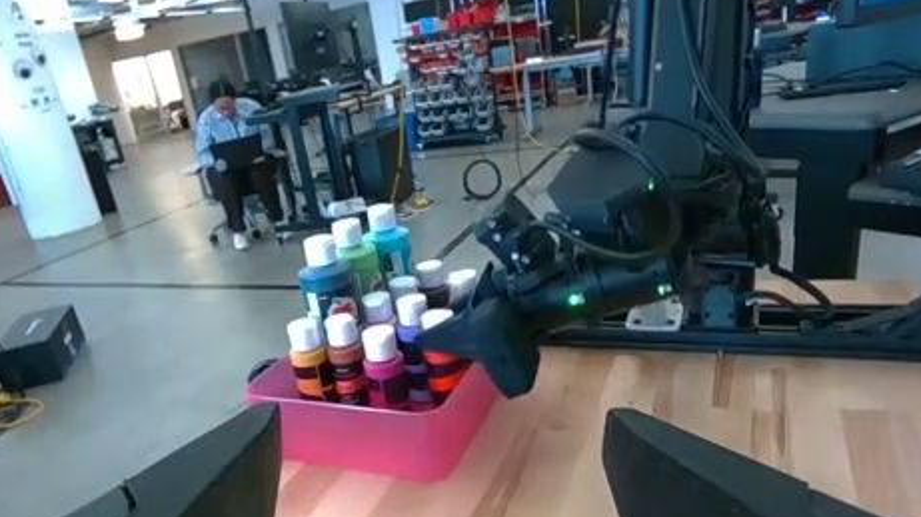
The distance from the gripper fingertips to the white flip cap at (376,336) is what (centimetres)? Use a full sentence.
Answer: The separation between the fingertips and the white flip cap at (376,336) measures 43.0 cm.
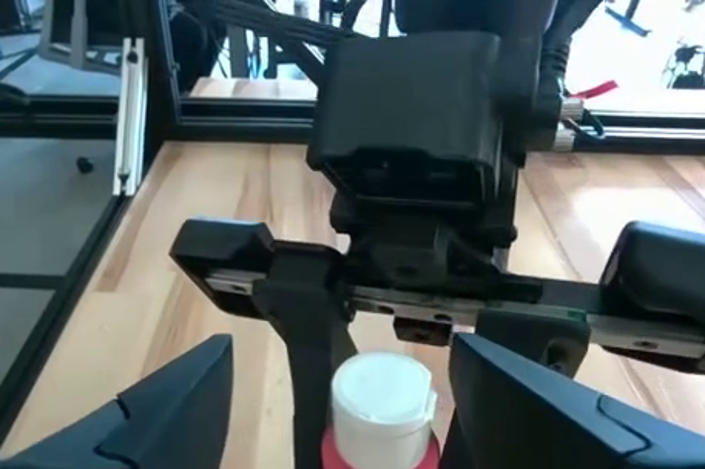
The distance from the gripper fingertips to the white cap at (386,395) is what (centimetres)? Use a full sentence.
Answer: The separation between the fingertips and the white cap at (386,395) measures 2.4 cm.
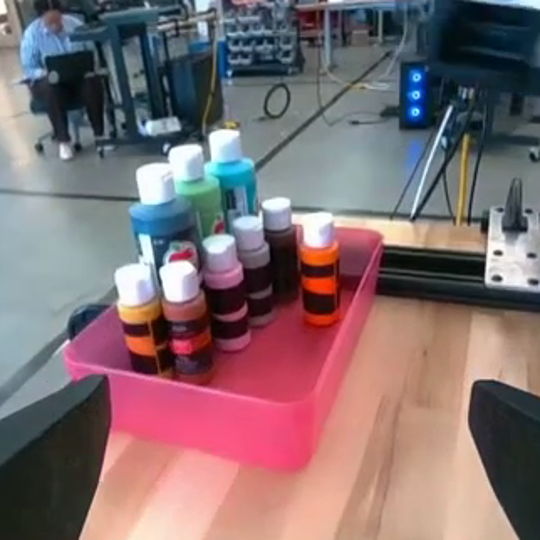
The distance from the gripper fingertips to the white cap at (155,173) is what (centimetres)? Use a full sentence.
Answer: The separation between the fingertips and the white cap at (155,173) measures 32.5 cm.
